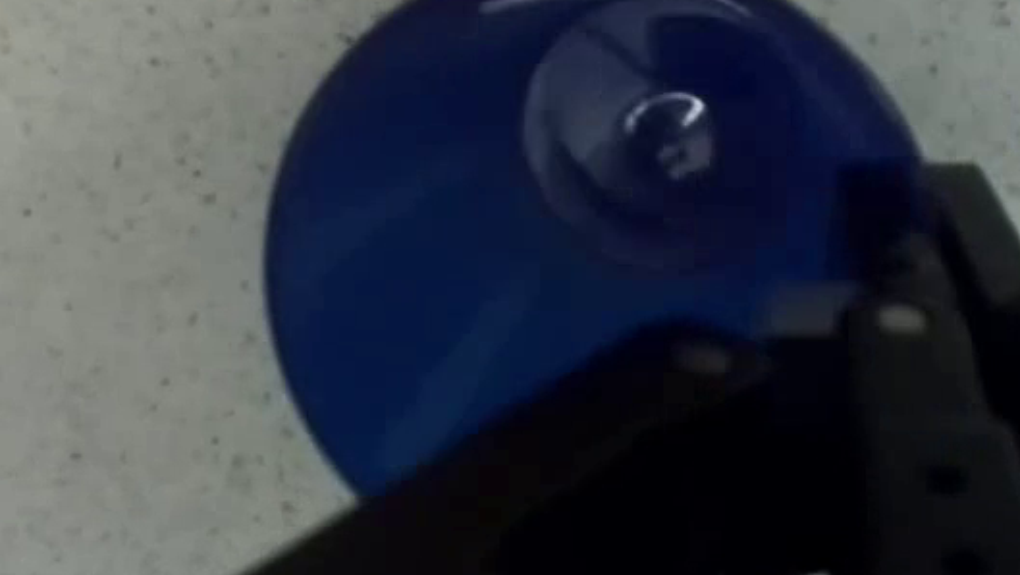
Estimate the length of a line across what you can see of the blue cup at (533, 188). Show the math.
Real size ~ 8.0 cm
Endpoints: (264, 292), (858, 63)
Size in the image = sqrt((858 - 264)**2 + (292 - 63)**2) = 637 px
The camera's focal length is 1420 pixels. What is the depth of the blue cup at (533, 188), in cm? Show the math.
Distance from the camera = focal length * real size / size in the image = 1420 * 8.0 / 637 = 17.8 cm
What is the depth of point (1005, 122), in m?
0.23
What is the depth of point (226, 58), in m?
0.25
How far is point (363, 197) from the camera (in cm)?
17.5
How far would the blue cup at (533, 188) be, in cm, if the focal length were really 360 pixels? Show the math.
Distance from the camera = focal length * real size / size in the image = 360 * 8.0 / 637 = 4.5 cm
